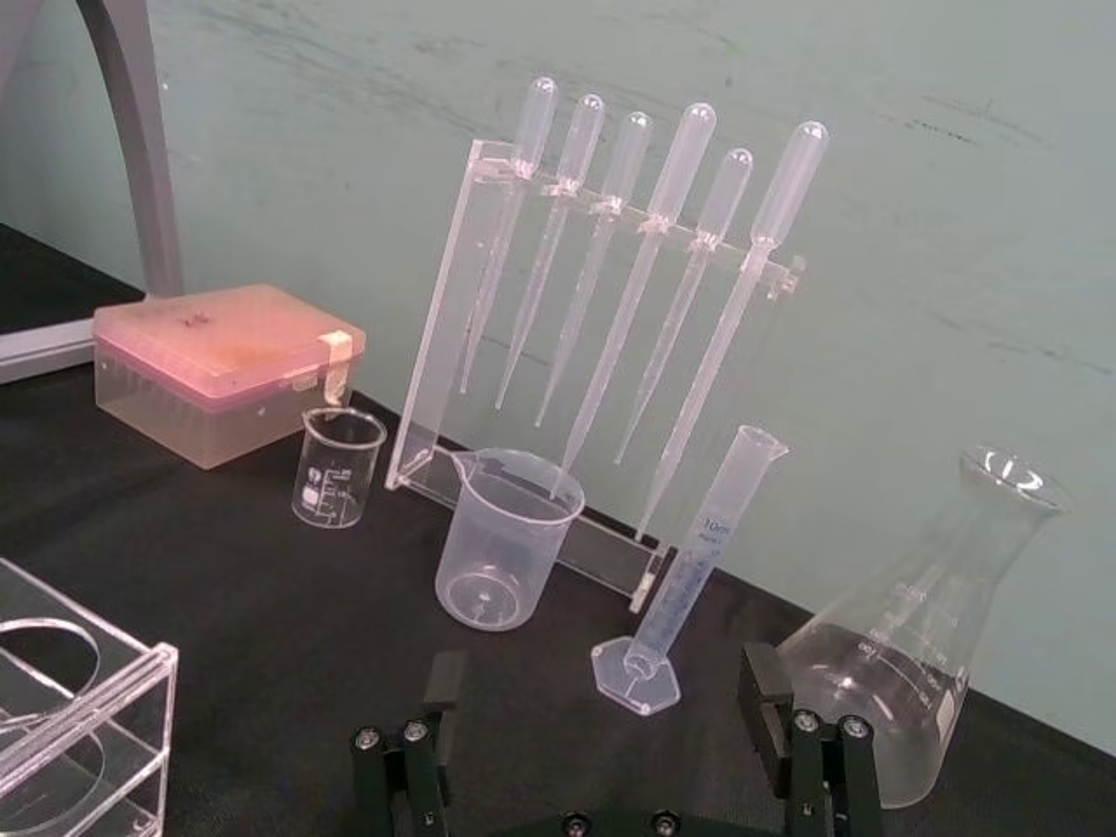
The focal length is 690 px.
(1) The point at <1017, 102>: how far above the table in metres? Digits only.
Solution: 0.315
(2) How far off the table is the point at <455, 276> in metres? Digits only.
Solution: 0.124
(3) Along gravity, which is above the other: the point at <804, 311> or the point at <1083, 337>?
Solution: point at <1083, 337>
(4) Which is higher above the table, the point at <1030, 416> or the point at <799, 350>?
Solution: point at <1030, 416>
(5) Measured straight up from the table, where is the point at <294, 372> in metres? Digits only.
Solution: 0.045
